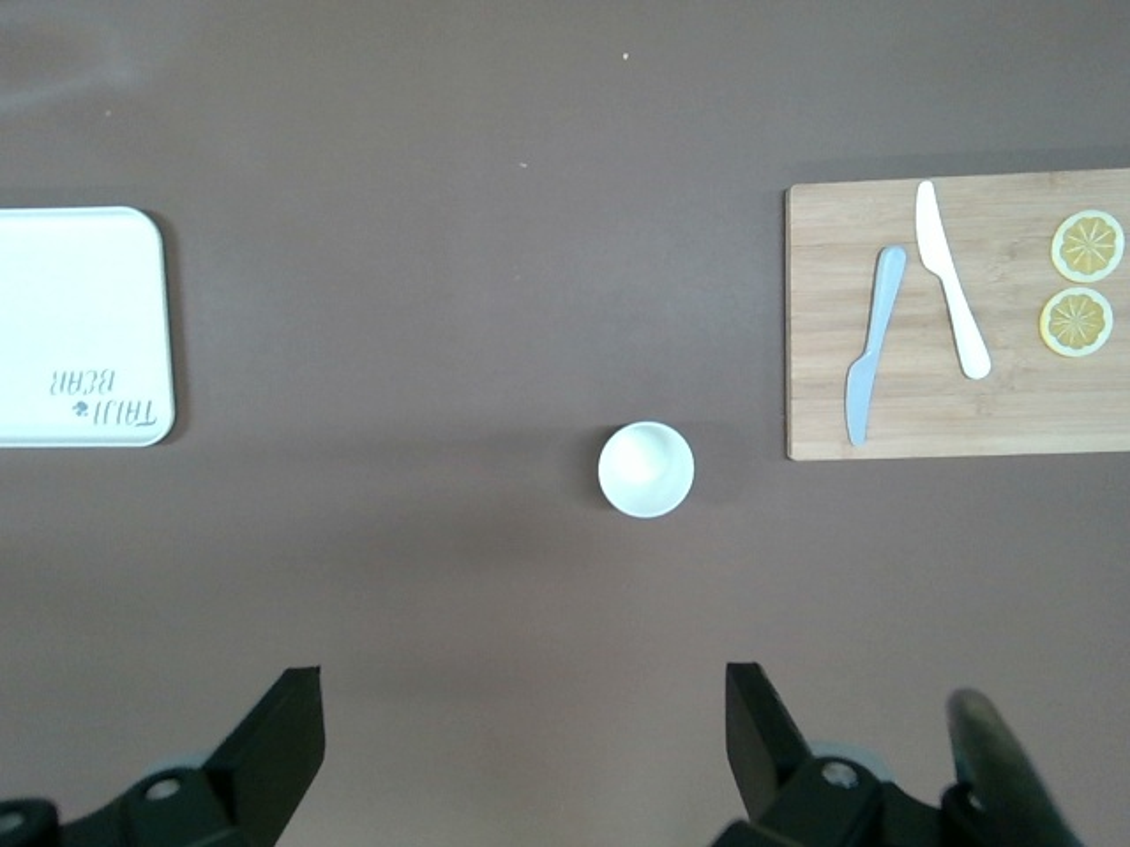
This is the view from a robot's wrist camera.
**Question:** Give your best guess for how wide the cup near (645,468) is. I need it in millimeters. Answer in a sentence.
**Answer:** Side to side, the width of the cup near (645,468) is about 80 millimetres.

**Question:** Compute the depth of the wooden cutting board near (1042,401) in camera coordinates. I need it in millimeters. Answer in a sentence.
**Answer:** Seen from the camera, the wooden cutting board near (1042,401) lies at a depth of 596 millimetres.

